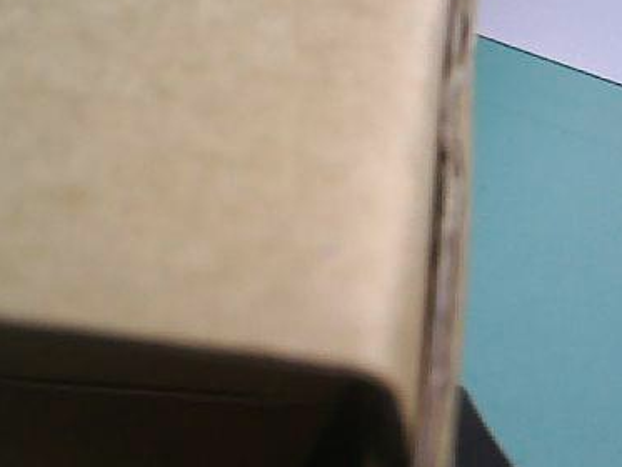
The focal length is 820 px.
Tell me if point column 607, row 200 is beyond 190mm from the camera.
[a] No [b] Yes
b
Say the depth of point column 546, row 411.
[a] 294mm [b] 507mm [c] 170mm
a
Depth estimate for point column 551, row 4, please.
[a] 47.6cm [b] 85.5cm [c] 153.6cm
a
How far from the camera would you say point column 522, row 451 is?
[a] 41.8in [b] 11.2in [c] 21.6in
b
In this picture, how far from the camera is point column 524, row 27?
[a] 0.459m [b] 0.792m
a
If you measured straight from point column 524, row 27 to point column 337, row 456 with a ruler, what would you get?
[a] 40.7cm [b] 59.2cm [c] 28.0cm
a
